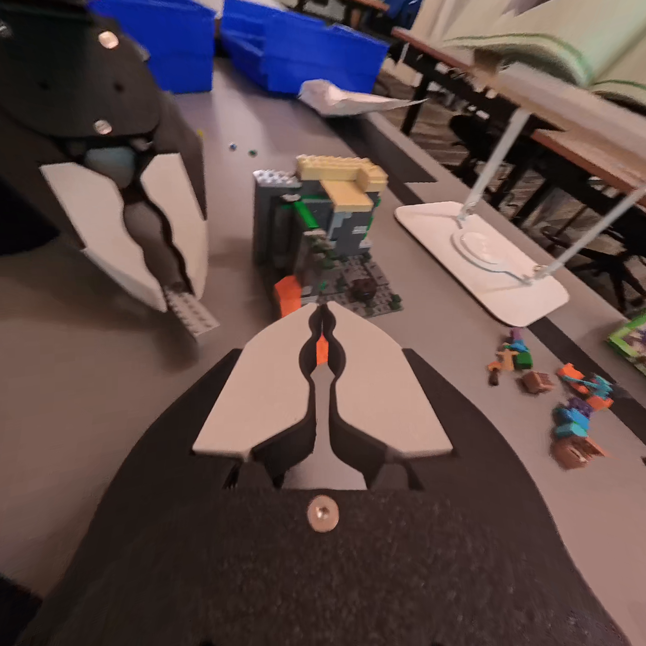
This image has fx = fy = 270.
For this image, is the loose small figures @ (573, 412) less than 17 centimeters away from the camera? no
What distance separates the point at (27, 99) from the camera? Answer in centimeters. It's roughly 12.5 centimeters from the lens.
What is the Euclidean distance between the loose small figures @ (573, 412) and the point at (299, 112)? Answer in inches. They're about 25.1 inches apart.
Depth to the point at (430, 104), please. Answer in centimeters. 410.2 centimeters.
